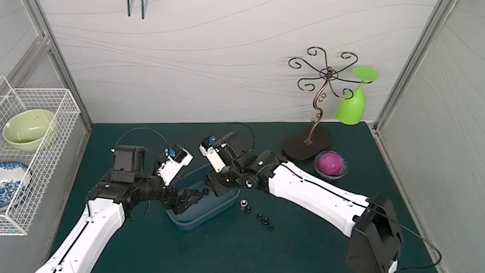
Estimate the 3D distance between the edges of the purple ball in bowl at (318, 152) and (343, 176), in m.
0.12
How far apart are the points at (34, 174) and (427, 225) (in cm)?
114.0
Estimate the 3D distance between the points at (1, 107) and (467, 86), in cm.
120.2
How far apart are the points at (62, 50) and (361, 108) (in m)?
0.99
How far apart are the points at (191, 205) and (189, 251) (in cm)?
23.2
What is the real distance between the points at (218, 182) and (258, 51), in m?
0.49
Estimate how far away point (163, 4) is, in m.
0.88
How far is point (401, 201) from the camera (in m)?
1.03
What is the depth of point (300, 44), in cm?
99.8
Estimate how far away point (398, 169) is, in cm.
116.4
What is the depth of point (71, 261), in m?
0.45
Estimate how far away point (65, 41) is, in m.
0.99
